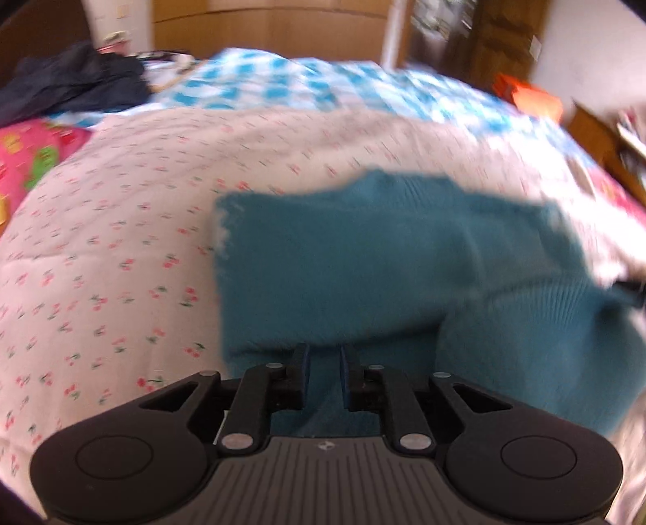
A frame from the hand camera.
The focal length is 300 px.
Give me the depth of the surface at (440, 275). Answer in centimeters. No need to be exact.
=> 23 cm
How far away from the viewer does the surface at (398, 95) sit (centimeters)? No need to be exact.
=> 61 cm
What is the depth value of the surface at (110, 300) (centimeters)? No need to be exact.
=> 20 cm
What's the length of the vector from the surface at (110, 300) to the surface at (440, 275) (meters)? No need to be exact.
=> 0.27 m
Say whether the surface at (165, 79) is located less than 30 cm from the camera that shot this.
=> no
